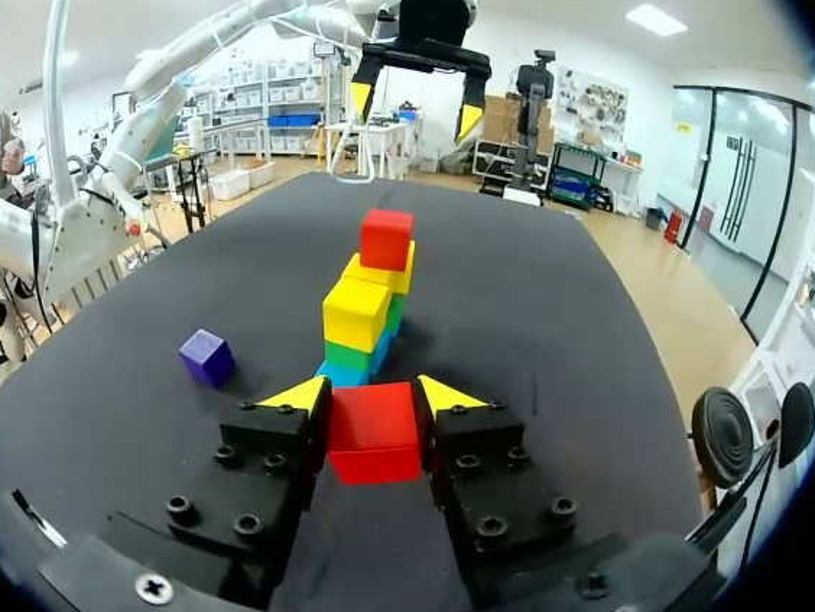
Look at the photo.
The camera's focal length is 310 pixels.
Can the hand, opened 7 cm, get around the red cube at (385, 229)? Return a boolean.
true
